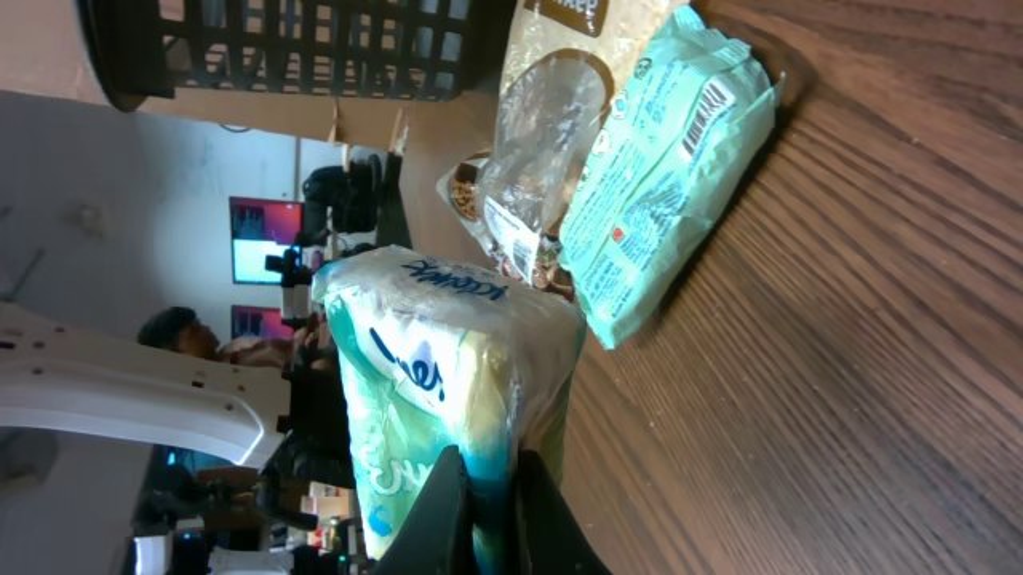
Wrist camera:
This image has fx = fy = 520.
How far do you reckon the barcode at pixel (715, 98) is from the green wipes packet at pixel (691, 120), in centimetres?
Roughly 1.5 cm.

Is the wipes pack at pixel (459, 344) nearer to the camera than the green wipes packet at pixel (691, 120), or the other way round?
The wipes pack.

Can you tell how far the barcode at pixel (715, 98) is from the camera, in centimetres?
Roughly 17.6 cm.

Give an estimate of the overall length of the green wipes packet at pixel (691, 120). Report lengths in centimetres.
Roughly 11.9 cm.

